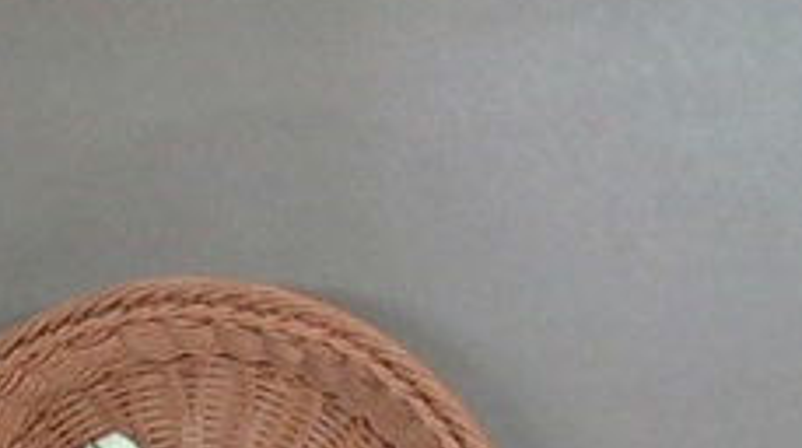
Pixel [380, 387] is 4cm above the table.
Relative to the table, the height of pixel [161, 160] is 0cm.
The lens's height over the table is 63cm.
